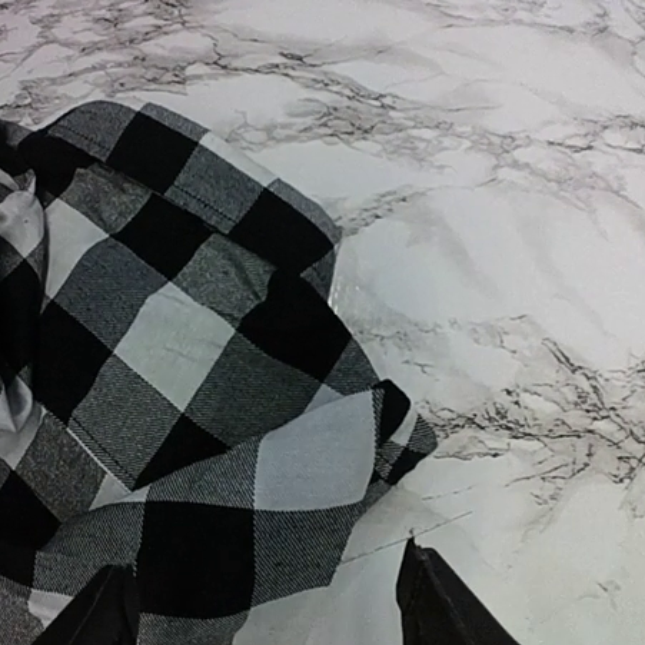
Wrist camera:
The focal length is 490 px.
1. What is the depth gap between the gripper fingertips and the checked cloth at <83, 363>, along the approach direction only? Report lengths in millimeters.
114
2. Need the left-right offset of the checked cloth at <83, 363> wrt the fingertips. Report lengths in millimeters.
71 left
